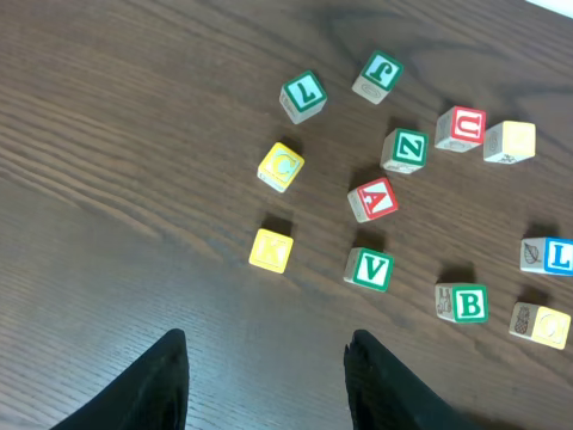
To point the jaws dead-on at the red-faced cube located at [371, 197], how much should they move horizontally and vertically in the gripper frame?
The in-plane displacement from the gripper axis to the red-faced cube located at [371, 197] amounts to 3.6 in right and 2.3 in down.
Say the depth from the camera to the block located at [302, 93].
The block located at [302, 93] sits about 13.2 in away.
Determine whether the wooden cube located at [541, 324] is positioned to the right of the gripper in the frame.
yes
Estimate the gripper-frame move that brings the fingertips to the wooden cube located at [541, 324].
The TCP reaches the wooden cube located at [541, 324] after a tool-frame translation of 9.3 in right, 6.0 in down and 7.1 in forward.
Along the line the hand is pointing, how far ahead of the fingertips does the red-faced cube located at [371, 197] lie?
Approximately 9.1 in.
